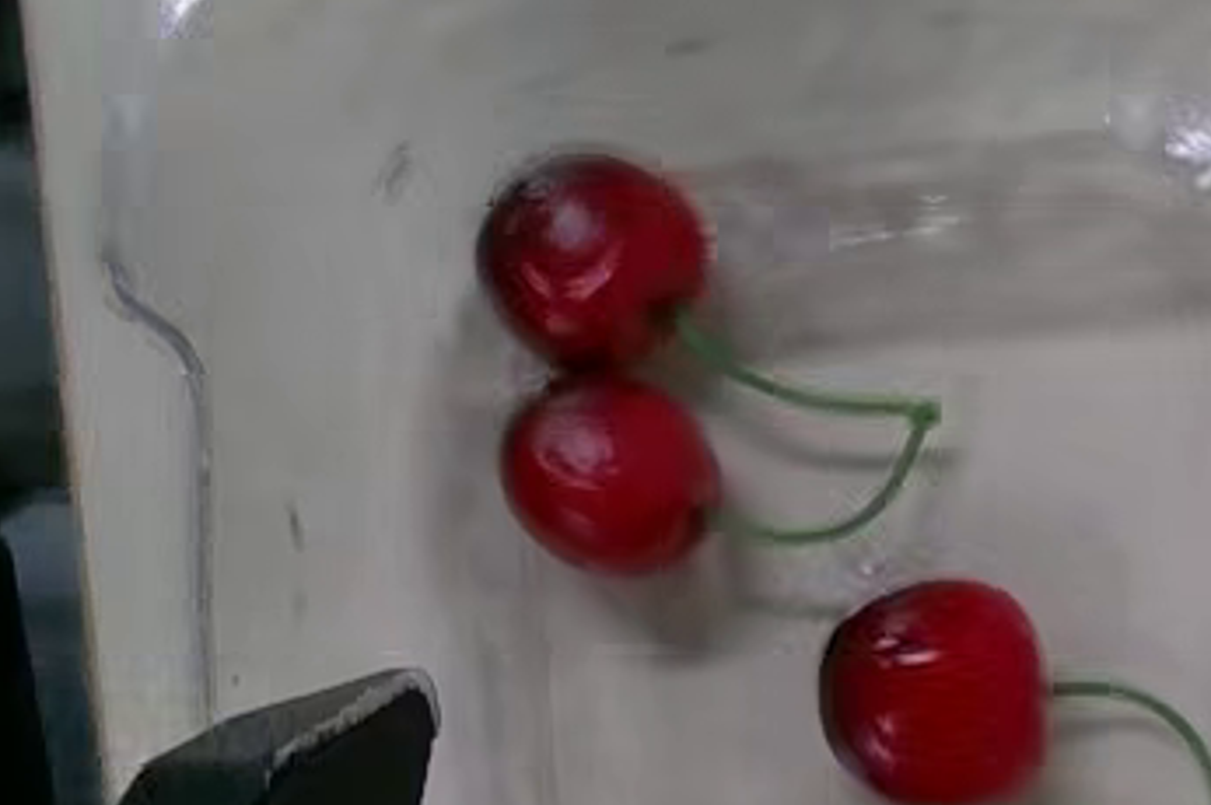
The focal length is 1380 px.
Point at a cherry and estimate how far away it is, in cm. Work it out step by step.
Pixel: (607, 460)
Opposite edges: (502, 474), (719, 474)
Size in the image = 719 - 502 = 217 px
Real size ~ 2.9 cm
Depth = focal length * real size / size in the image = 1380 * 2.9 / 217 = 18.4 cm
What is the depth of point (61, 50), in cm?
22.1
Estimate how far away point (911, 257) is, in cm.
20.4
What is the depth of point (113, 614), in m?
0.217
